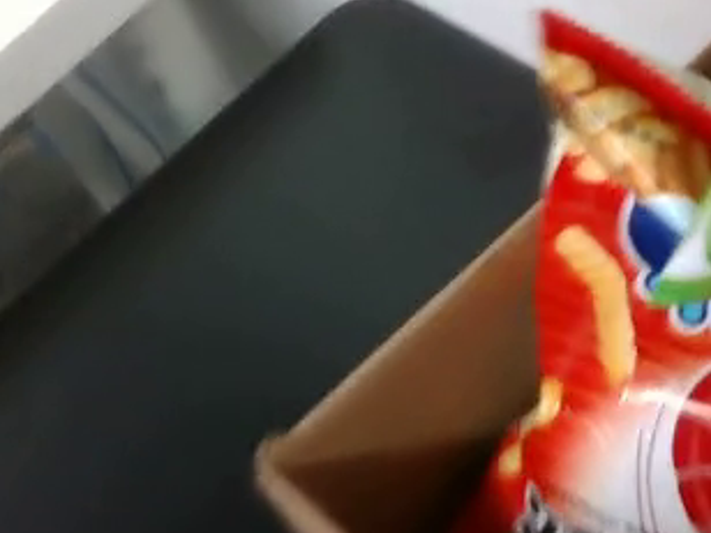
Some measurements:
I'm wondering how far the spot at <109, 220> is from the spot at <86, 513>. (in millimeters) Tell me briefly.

The spot at <86, 513> and the spot at <109, 220> are 143 millimeters apart.

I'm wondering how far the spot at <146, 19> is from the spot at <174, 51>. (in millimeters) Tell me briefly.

The spot at <174, 51> and the spot at <146, 19> are 27 millimeters apart.

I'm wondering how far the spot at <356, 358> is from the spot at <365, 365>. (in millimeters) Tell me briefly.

The spot at <365, 365> and the spot at <356, 358> are 153 millimeters apart.

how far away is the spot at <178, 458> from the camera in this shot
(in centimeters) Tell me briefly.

The estimated depth of the spot at <178, 458> from the camera is 53.4 centimeters.

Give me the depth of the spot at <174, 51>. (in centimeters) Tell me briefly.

The spot at <174, 51> has a depth from the camera of 77.2 centimeters.

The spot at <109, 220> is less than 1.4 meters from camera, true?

Yes.

